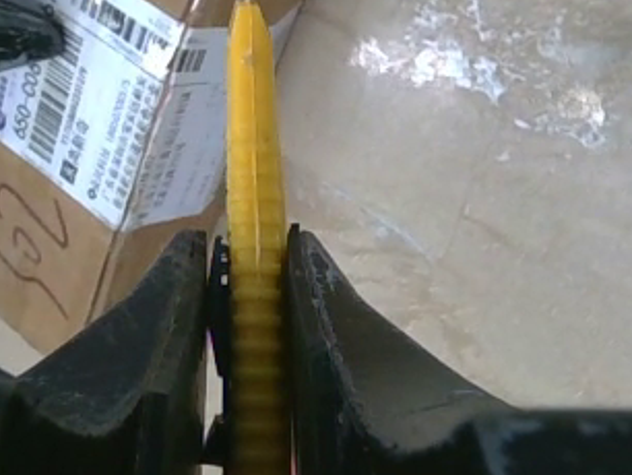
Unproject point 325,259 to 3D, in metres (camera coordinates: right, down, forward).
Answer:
(0.001, 0.003, 0.127)

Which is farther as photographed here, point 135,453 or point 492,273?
point 492,273

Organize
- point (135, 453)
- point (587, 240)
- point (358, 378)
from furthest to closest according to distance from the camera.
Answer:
point (587, 240)
point (358, 378)
point (135, 453)

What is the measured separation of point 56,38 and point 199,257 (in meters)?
0.135

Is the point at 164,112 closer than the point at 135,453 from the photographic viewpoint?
No

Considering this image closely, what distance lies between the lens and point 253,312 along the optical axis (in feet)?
0.405

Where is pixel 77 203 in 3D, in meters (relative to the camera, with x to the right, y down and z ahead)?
(-0.078, -0.011, 0.259)

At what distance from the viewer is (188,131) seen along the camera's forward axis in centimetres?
24.2

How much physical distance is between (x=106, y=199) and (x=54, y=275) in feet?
0.146

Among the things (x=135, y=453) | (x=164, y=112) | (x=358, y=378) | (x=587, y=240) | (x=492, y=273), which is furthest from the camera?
(x=492, y=273)

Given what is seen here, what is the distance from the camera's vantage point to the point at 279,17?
253mm

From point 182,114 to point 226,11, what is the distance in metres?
0.034

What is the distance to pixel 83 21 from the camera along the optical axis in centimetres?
22.8

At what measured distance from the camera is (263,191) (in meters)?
0.128

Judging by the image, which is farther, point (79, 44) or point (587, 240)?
point (587, 240)

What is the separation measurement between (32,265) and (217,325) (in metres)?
0.179

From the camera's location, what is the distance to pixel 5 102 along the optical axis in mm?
257

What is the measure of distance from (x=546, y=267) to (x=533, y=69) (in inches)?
2.54

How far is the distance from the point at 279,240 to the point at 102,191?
13.8cm

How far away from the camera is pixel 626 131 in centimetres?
23.7

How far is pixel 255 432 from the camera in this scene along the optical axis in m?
0.121

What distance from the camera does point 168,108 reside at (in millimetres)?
228

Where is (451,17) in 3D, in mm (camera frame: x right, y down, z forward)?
(41, -68, 248)
